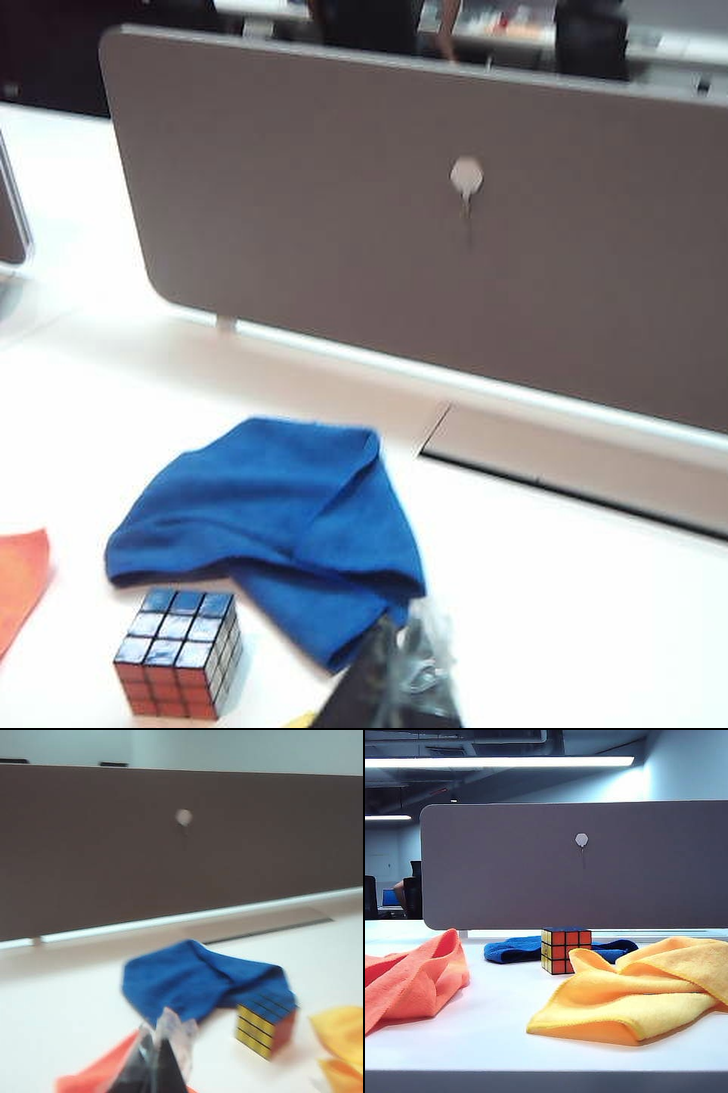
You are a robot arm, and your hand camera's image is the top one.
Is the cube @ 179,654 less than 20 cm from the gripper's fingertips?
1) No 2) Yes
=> 1) No
